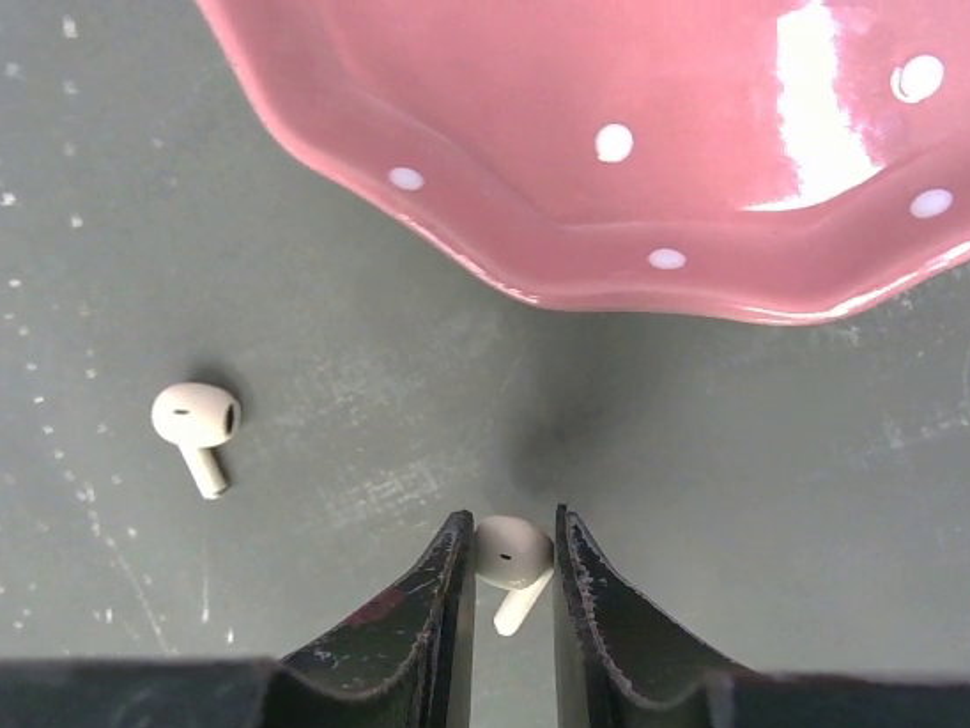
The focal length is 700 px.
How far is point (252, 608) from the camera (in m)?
0.193
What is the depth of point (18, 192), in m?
0.160
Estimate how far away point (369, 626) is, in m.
0.085
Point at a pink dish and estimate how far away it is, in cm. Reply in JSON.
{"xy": [751, 160], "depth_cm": 12.2}
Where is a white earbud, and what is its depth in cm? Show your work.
Position in the image: (195, 417)
Endpoints: (180, 450), (240, 408)
Span in the image = sqrt((240 - 180)**2 + (450 - 408)**2) = 73 px
Actual span ~ 1.8 cm
Depth = focal length * actual span / span in the image = 700 * 1.8 / 73 = 17.3 cm
